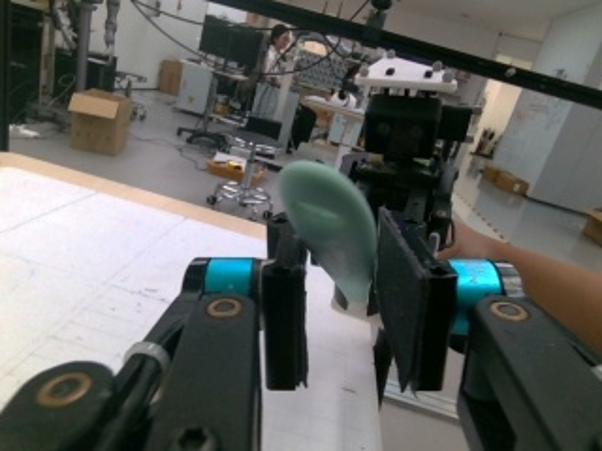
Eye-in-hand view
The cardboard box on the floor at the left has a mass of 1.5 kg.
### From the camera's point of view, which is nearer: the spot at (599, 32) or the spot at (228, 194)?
the spot at (228, 194)

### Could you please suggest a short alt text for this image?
A black robotic gripper with a pale green, spoon-like object between its jaws in a lab-like room.

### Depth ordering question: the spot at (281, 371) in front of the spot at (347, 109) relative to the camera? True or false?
true

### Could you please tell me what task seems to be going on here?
A robot gripper seems to be holding or grasping a pale green, spoon-like object above a white work surface.

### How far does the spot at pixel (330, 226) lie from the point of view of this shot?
10 centimetres

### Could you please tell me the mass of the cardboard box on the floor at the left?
The cardboard box on the floor at the left has a mass of 1.5 kg.

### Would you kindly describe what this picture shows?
The picture shows a black gripper with teal bands around a pale green, rounded object over a white surface, with a person's arm at the right and a lab-like room with a stool, cardboard boxes and equipment in the background.

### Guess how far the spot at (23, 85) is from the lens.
301 centimetres

